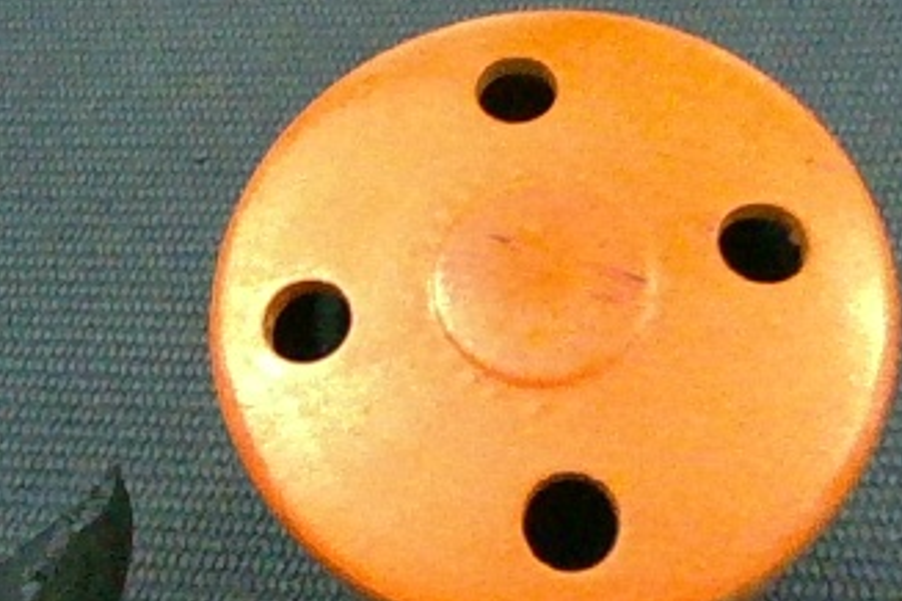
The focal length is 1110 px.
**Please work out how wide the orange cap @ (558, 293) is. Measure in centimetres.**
4.6 centimetres wide.

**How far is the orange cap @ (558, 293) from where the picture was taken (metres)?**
0.073 metres from the camera.

